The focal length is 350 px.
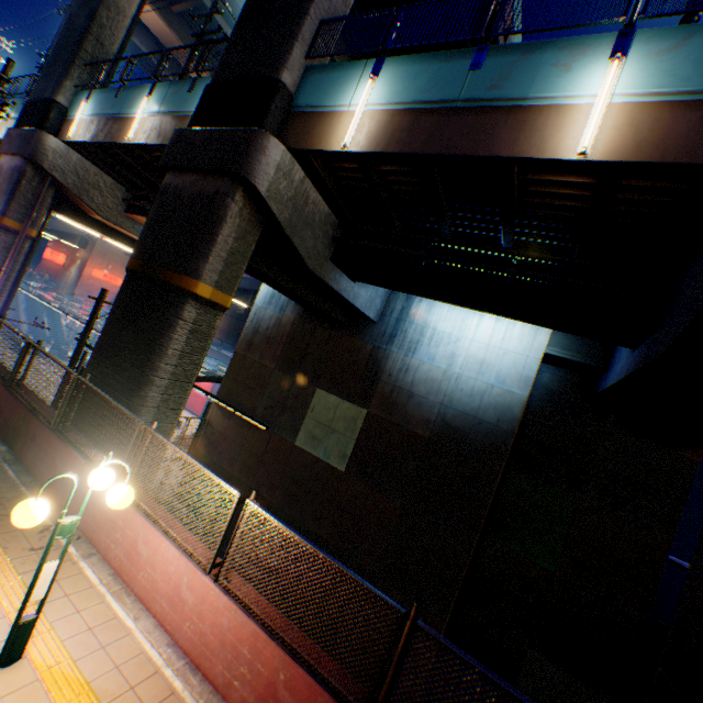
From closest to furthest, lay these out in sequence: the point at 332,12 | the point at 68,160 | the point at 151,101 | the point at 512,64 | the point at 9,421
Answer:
the point at 512,64
the point at 9,421
the point at 332,12
the point at 151,101
the point at 68,160

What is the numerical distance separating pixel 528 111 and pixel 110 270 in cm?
5501

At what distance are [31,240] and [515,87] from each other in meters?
20.8

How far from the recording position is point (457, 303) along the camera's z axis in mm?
11922

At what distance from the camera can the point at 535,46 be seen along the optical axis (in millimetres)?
7008

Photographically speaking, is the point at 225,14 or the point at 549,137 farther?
the point at 225,14

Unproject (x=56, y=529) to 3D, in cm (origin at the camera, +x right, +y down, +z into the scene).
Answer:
(-325, 196, 387)

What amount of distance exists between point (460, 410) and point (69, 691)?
13.2m

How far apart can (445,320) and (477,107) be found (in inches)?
366

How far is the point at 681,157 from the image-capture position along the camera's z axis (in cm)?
555

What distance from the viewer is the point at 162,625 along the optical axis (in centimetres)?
499

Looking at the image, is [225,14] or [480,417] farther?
[225,14]

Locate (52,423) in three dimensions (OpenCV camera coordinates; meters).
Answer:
(-6.19, 1.49, 7.27)

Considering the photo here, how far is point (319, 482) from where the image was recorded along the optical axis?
16.6 m

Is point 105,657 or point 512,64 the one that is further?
point 512,64

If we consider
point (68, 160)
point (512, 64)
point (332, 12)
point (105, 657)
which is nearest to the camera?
point (105, 657)

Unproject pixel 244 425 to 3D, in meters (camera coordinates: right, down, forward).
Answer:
(-5.85, 4.05, 19.20)

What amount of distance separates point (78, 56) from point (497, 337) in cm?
2276

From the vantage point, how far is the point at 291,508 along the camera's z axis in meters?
16.9

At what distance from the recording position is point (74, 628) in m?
4.52

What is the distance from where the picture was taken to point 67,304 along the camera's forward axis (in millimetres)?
45406

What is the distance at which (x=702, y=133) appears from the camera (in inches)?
217

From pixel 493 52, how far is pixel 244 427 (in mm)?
18060
